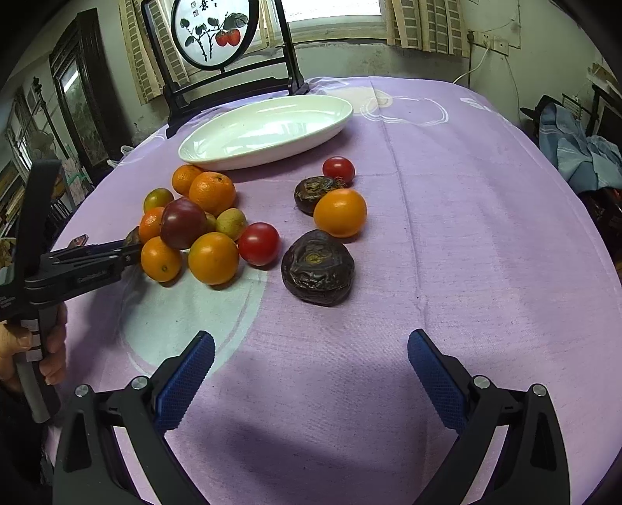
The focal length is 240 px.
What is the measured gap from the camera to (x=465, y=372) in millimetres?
69

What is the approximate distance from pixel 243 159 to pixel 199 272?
5.16 inches

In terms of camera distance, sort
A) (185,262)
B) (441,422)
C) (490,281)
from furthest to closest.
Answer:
(185,262)
(490,281)
(441,422)

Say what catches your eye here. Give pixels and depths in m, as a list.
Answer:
- worktop (486, 233): 0.153 m
- dark wooden stand (229, 93): 0.449 m

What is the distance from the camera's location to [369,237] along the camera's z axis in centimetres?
17.3

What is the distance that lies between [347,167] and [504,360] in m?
0.194

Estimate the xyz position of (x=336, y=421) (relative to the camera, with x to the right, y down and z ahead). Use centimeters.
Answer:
(1.2, 8.0, 10.3)

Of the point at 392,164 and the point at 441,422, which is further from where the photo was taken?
the point at 392,164

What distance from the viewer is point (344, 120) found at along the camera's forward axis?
0.784ft

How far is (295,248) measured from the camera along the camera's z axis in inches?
5.74

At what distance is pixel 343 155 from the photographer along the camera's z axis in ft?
0.825

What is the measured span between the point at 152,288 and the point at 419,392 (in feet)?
0.706

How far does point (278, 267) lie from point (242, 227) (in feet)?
0.162

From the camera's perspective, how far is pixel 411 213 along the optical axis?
7.09 inches

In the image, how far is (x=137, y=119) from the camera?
1055mm

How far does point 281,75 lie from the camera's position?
0.870 meters

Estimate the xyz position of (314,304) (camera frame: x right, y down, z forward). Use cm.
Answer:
(0.1, 2.5, 14.7)

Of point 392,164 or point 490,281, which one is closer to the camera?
point 490,281
